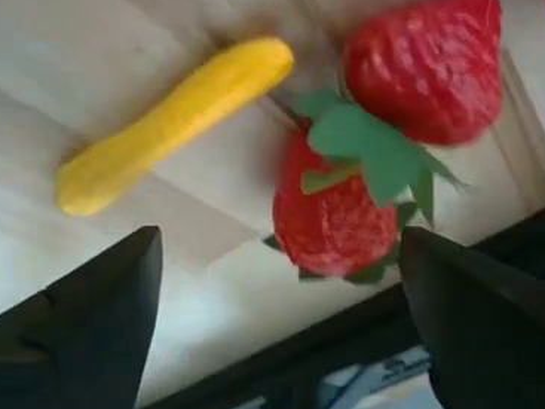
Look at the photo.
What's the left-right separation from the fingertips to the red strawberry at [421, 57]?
Just about 24 millimeters to the right.

